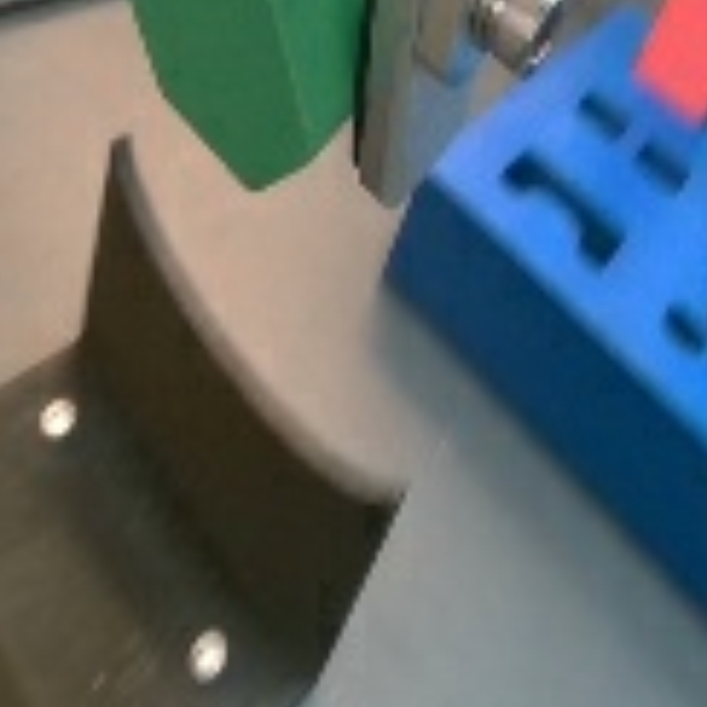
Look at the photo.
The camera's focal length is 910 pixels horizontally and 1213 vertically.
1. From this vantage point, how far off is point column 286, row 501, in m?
Roughly 0.264 m.
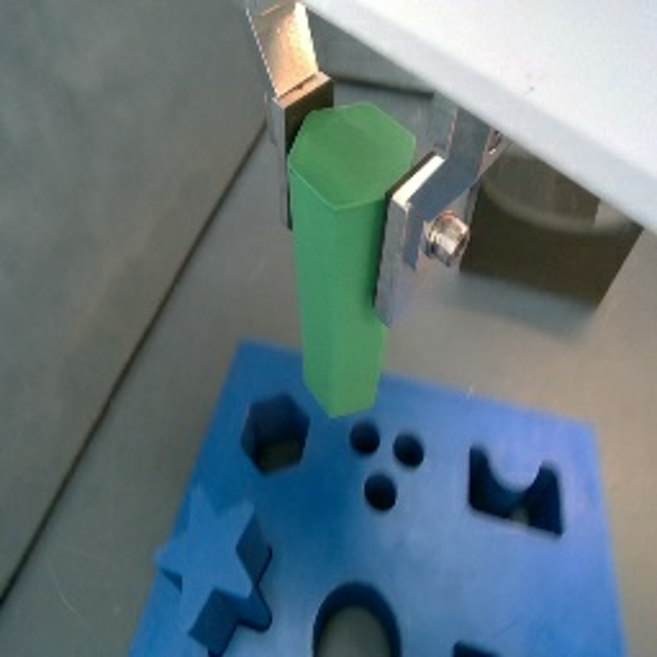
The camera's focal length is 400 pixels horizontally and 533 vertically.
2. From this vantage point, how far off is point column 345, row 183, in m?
Roughly 0.120 m.
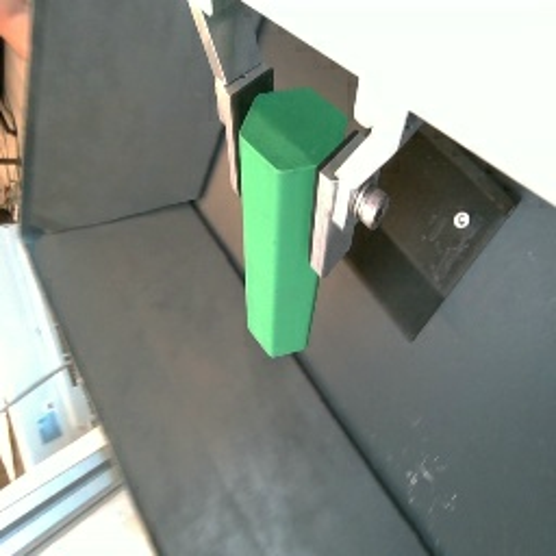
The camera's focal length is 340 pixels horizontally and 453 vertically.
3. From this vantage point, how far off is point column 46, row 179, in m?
Roughly 0.437 m.
